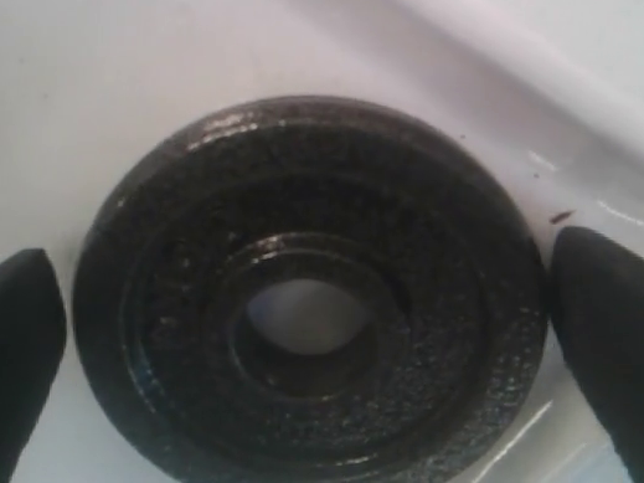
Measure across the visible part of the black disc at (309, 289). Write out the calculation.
True span ~ 8.1 cm
Endpoints: (74, 291), (542, 288)
Span in pixels = sqrt((542 - 74)**2 + (291 - 288)**2) = 468 px
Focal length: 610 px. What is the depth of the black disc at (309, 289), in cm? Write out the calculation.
Distance = focal length * true span / span in pixels = 610 * 8.1 / 468 = 10.6 cm
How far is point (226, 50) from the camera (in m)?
0.109
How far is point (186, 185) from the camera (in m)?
0.100
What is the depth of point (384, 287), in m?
0.106
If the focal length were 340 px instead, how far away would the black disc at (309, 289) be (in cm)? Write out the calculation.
Distance = focal length * true span / span in pixels = 340 * 8.1 / 468 = 5.9 cm
